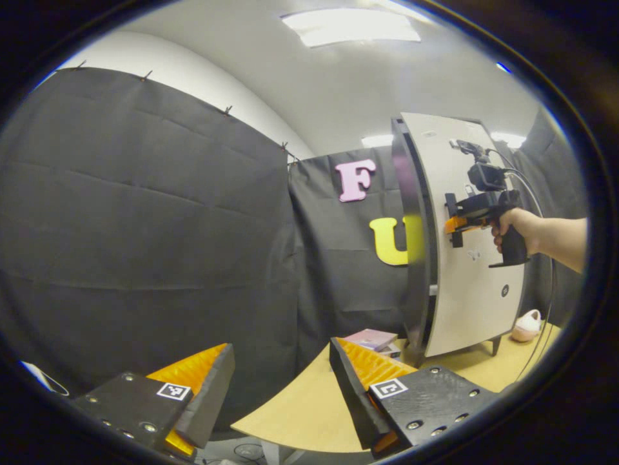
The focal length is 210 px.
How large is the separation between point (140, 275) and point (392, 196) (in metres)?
1.421

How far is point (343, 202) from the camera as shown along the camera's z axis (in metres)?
1.366

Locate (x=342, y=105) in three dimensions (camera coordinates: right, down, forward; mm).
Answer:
(533, -1922, 2235)

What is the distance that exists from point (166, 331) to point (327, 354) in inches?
25.64

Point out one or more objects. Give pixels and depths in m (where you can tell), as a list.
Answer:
- flat pinkish square [369,338]: 0.703 m
- light wooden worktop [309,407]

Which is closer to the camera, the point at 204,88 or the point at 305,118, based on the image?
the point at 204,88

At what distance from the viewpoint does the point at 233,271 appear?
0.850 m

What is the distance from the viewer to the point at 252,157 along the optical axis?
113.0cm

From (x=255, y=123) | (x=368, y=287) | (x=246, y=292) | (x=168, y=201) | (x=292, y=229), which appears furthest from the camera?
(x=255, y=123)

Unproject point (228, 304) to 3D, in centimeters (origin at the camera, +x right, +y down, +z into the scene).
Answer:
(-34.1, 35.8, 78.2)

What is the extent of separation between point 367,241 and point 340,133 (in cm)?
254.2

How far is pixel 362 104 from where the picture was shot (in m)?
2.179

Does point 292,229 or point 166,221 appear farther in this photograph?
point 292,229

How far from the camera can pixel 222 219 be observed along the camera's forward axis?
0.850 meters

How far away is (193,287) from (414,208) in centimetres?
85.8

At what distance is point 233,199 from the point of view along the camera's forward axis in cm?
93.3

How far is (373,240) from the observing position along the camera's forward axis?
1201mm

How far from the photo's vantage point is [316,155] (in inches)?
141.72
